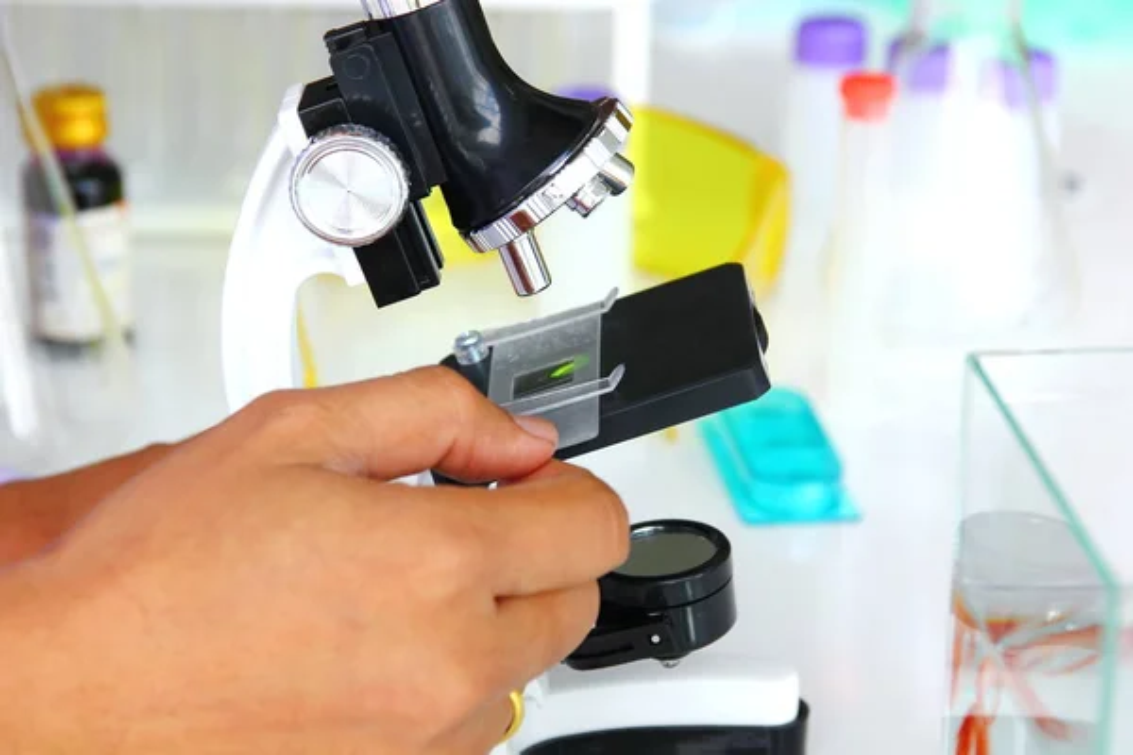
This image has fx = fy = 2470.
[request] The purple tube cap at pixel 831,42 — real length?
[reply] Around 3.2 cm.
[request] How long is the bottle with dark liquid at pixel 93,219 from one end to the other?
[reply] Around 11.0 cm.
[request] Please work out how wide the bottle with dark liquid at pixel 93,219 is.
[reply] Around 4.2 cm.
